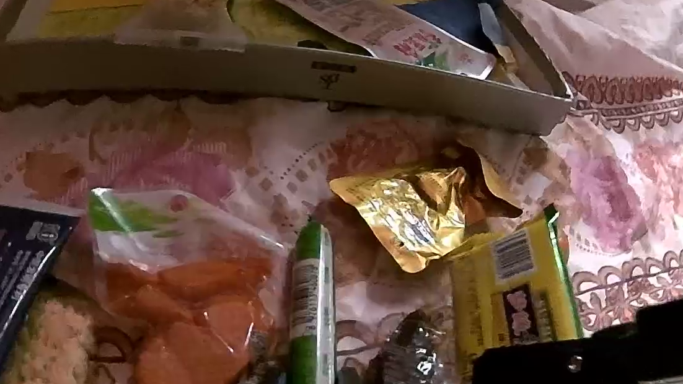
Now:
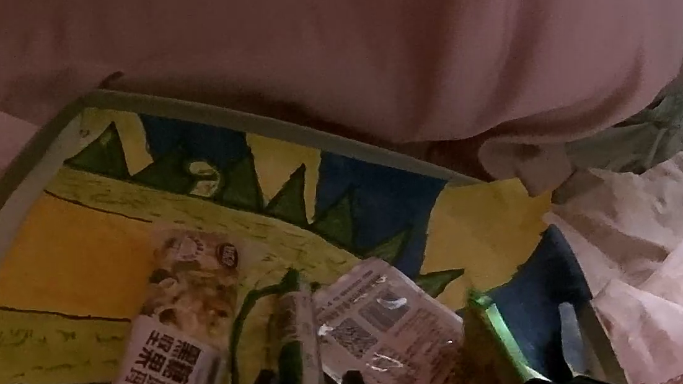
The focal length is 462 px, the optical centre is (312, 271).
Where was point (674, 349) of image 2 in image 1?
[589, 49]
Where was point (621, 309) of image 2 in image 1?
[530, 9]
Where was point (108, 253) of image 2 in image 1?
out of view
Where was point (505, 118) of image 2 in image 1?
out of view
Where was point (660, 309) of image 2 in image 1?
[572, 19]
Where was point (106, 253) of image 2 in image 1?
out of view
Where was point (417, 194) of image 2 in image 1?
out of view
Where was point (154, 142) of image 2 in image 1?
out of view
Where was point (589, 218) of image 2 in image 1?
out of view
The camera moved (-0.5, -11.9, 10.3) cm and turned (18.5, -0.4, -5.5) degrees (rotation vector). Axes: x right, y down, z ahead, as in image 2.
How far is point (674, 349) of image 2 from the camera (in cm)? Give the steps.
In image 1: (589, 49)
Lens distortion: too large to triangulate
Depth by eye ≈ 25.9 cm
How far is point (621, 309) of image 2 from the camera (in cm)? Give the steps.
In image 1: (530, 9)
Lens distortion: too large to triangulate
Depth by eye ≈ 26.0 cm
